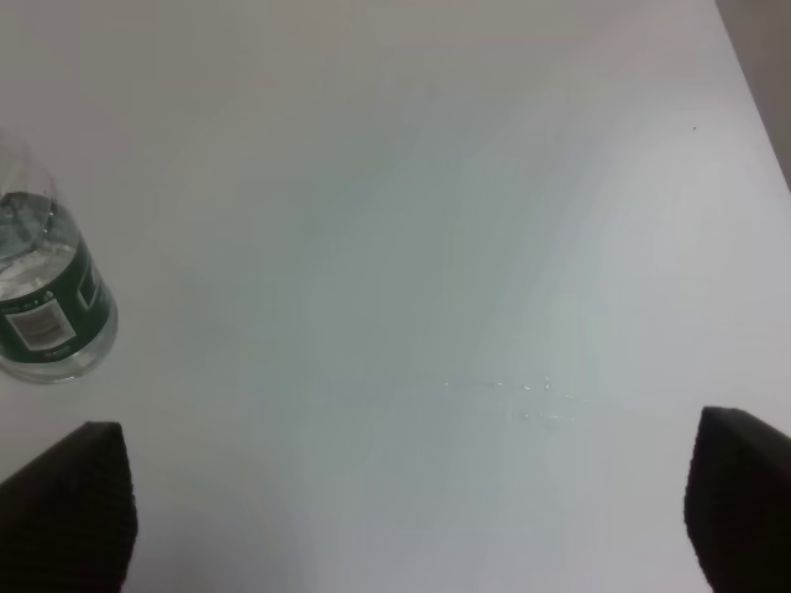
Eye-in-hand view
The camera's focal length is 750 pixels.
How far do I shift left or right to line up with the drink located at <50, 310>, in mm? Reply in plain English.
Laterally, the drink located at <50, 310> lies away from the gripper tips by 145 mm to the left.
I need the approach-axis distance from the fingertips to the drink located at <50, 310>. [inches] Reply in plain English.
The axial distance from the jaws to the drink located at <50, 310> is 8.0 in.
